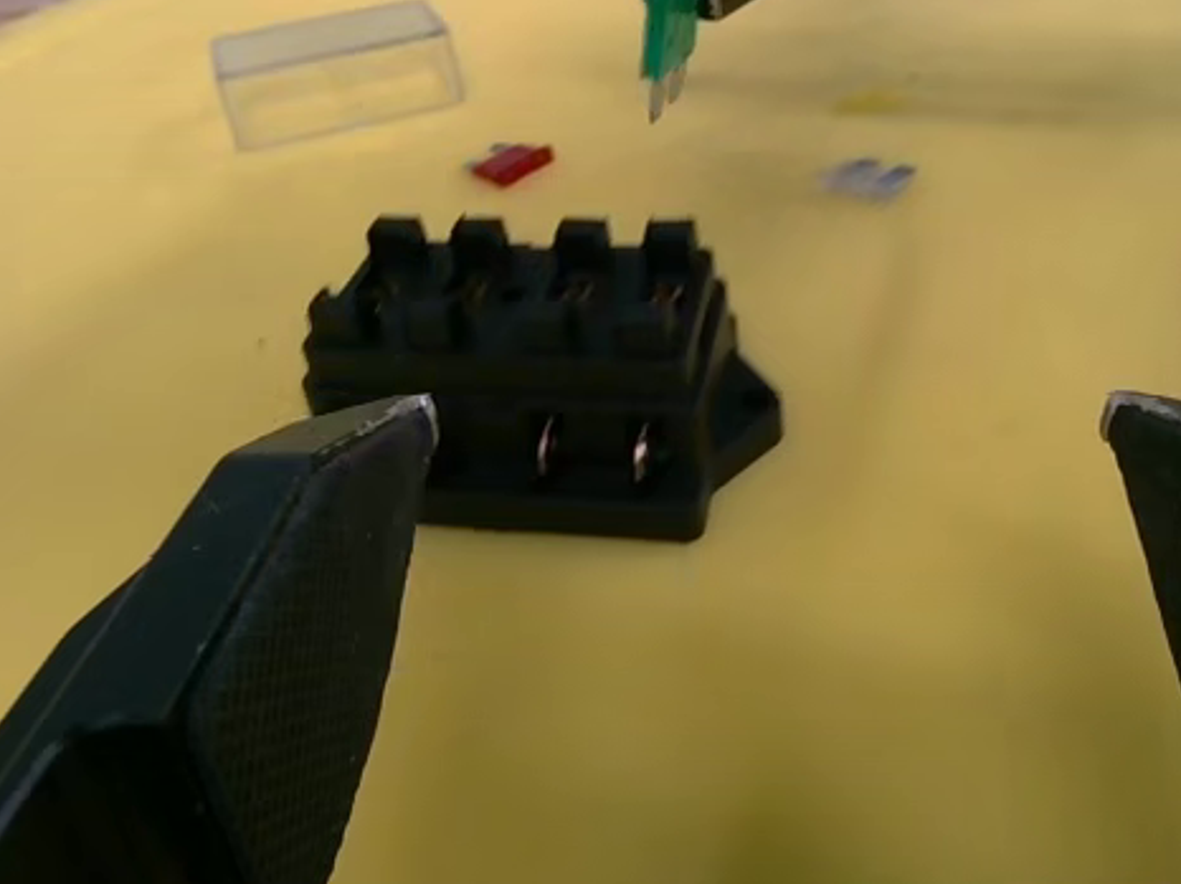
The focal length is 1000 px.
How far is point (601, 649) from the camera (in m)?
0.133
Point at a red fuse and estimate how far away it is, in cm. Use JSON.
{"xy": [513, 163], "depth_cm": 26.0}
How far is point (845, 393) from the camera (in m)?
0.174
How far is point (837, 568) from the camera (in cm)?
14.1
